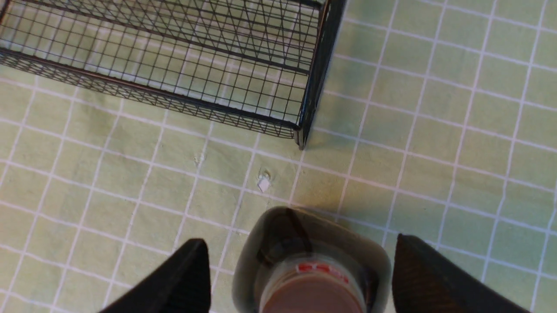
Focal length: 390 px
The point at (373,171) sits 0.402 m from the camera.
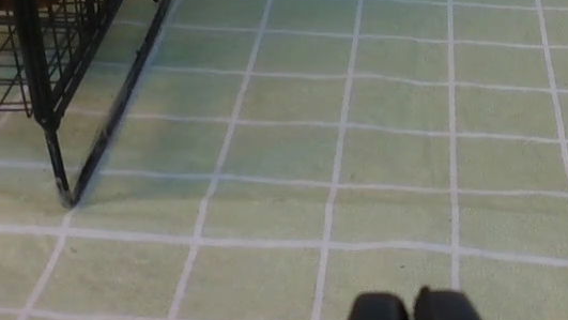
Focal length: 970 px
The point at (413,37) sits 0.504 m from the camera.
